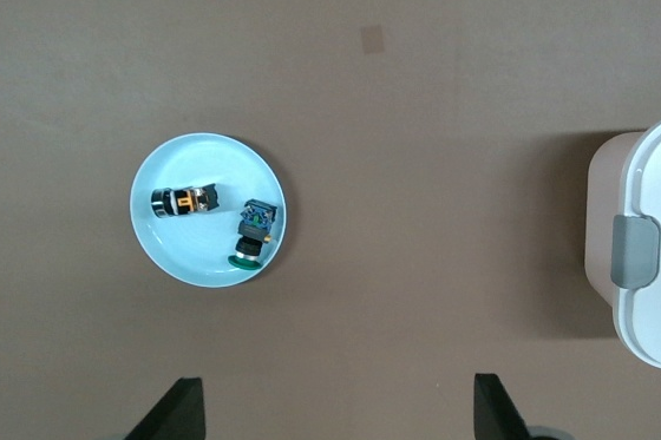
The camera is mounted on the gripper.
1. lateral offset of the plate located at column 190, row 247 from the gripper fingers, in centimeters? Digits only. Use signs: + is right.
-21.1
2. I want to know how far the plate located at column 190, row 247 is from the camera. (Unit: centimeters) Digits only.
55.9
